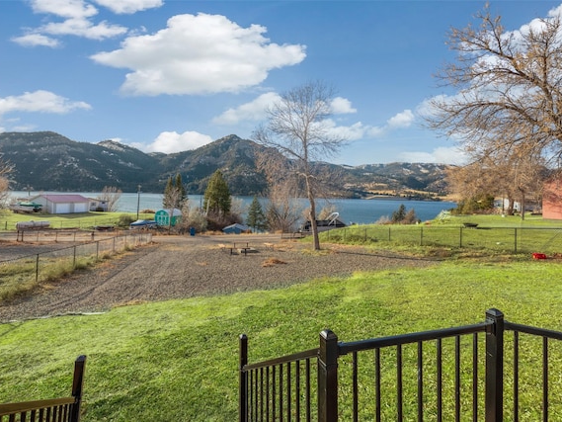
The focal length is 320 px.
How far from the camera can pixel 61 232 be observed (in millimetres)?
35147

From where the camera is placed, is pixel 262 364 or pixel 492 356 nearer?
pixel 492 356

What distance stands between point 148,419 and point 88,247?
2255cm

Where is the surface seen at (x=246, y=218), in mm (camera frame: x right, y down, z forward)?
(-7439, 1687, 69027)

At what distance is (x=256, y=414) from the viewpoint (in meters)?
2.94

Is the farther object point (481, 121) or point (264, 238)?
point (264, 238)

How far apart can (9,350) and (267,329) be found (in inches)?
205

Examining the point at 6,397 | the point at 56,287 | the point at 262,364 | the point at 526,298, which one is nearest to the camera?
the point at 262,364

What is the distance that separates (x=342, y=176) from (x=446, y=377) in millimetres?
18663

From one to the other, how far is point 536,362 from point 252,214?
205ft

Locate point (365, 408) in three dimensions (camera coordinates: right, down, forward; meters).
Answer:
(0.96, 2.23, 3.71)

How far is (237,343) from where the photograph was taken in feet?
20.0

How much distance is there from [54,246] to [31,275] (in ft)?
41.8

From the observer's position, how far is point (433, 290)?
8.89 metres

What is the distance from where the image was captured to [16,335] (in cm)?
727

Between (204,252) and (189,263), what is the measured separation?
4126mm

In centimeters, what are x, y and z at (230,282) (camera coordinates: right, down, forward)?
(-205, 288, 1308)

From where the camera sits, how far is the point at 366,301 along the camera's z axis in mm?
8152

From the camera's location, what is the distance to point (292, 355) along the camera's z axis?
213 centimetres

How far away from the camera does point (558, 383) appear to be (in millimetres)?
3999

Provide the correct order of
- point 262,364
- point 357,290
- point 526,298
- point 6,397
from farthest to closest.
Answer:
point 357,290 > point 526,298 > point 6,397 > point 262,364

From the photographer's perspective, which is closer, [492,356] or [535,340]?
[492,356]

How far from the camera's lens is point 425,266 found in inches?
554
